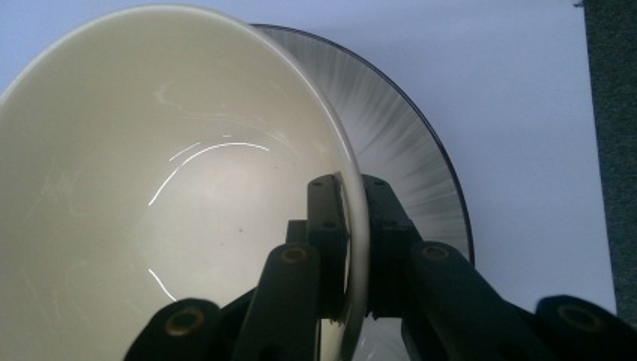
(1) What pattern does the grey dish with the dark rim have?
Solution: It has pale and darker streaks that fan out towards its rim.
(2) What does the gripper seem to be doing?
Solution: It is gripping a cream bowl by the rim, apparently to place it on or lift it off the grey dish.
(3) Work out which of the cream bowl located at 173,187 and the surface at 487,248 is closer to the camera.
Solution: The surface at 487,248.
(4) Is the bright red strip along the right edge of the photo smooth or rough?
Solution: It looks rough, but it's dark green, not red.
